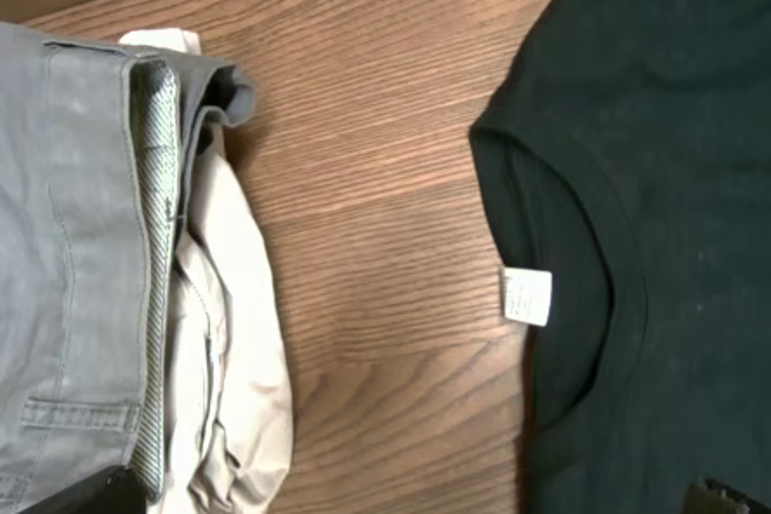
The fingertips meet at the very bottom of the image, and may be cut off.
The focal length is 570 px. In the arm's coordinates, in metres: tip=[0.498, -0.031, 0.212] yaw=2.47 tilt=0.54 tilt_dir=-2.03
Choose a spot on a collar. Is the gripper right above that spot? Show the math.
Collar: pixel (554, 247)
Going straight down, the gripper lands at: (463, 388)
Error right in the image: about 0.049 m
Error up in the image: about 0.076 m
Image right, in the arm's axes = (cos(yaw), sin(yaw)) = (cos(2.47), sin(2.47)) = (-0.783, 0.622)
Image up, in the arm's axes = (-sin(yaw), cos(yaw)) = (-0.622, -0.783)
Move = error right * image right + error up * image up = 0.049 * (-0.783, 0.622) + 0.076 * (-0.622, -0.783) = (-0.086, -0.029) m
Target = tip + move = (0.498, -0.031) + (-0.086, -0.029) = (0.412, -0.060) m
Length of the move = sqrt((-0.086)^2 + (-0.029)^2) = 0.091 m
Lined up (within 0.02 m)? 0.091 >= 0.02, so no
